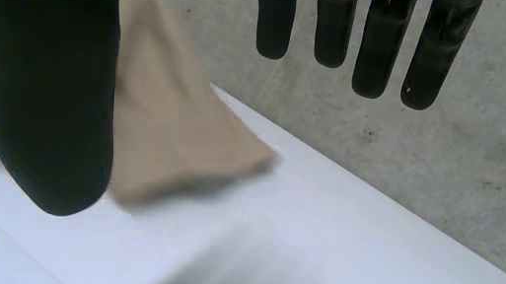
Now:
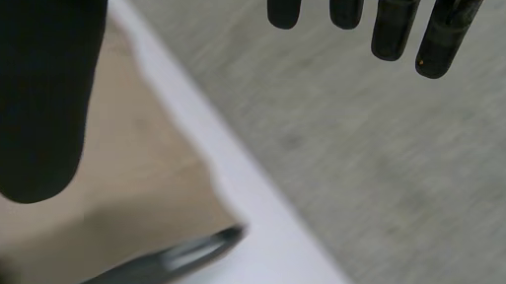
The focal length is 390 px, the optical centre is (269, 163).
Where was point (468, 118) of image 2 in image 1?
out of view
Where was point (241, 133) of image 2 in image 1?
[320, 144]
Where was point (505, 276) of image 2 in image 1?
out of view
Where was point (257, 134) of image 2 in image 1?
[335, 140]
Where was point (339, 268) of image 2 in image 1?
[448, 234]
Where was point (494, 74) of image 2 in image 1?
out of view
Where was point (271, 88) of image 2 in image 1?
[335, 96]
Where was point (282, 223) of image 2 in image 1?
[385, 208]
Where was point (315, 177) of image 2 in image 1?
[398, 159]
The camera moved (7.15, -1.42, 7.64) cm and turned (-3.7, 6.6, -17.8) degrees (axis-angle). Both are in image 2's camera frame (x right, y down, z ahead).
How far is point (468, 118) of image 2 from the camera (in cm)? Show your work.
Same point in image 1: out of view, so can't triangulate
Depth by eye ≈ 52.9 cm
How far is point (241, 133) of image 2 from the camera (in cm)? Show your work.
Same point in image 1: (320, 144)
Lens distortion: small
Corrected for the turn = (320, 144) rotated by (3.7, -6.6, 17.8) degrees = (283, 129)
Parallax in x = 283 − 241 = 42 px
Pixels from centre = 283 − 269 = 14 px
Depth = (focal length × move right − pixels from centre × move ahead) ÷ parallax = (390 × 7.15 − 14 × 7.64) ÷ 42 = (2788.5 − 106.96) ÷ 42 = 2681.54 ÷ 42 = 63.8 cm
